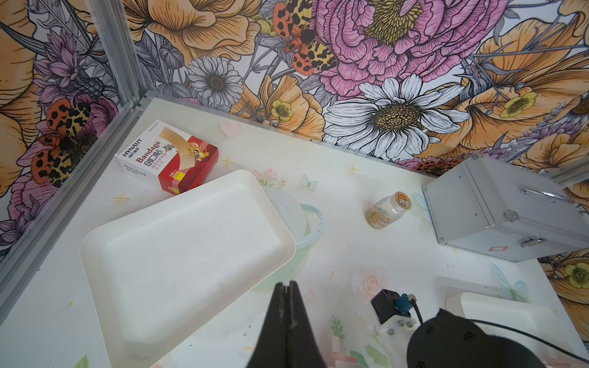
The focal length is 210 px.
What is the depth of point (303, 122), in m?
0.568
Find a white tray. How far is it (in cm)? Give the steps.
Location: (175, 259)
Endpoints: (161, 202), (209, 319)
Size in the image = sqrt((209 - 161)^2 + (319 - 202)^2) = 126 px
True size: about 18.8 cm
Distance from the camera = focal length * true size / size in the image = 210 * 18.8 / 126 = 31.3 cm
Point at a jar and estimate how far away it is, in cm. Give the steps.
Location: (389, 208)
Endpoints: (368, 222), (408, 197)
Size in the image = sqrt((408 - 368)^2 + (222 - 197)^2) = 47 px
True size: about 10.2 cm
Distance from the camera = focal length * true size / size in the image = 210 * 10.2 / 47 = 45.6 cm
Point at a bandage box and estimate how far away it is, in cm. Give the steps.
Location: (170, 159)
Endpoints: (154, 185), (179, 130)
Size in the image = sqrt((179 - 154)^2 + (185 - 130)^2) = 60 px
True size: about 11.0 cm
Distance from the camera = focal length * true size / size in the image = 210 * 11.0 / 60 = 38.5 cm
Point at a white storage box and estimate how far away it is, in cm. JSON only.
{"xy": [502, 212], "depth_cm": 40.6}
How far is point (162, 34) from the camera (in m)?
0.427
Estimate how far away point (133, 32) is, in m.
0.428
